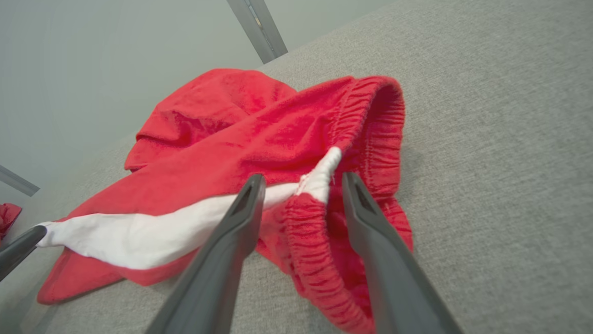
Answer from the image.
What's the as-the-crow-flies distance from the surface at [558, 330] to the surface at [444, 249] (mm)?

About 43 mm.

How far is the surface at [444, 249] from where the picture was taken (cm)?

About 11.2 cm.

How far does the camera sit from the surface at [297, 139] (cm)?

About 12.7 cm.

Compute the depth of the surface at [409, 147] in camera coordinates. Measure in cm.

About 15.0 cm.

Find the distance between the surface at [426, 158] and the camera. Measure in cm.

About 14.1 cm.

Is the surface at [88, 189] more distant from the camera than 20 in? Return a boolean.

False

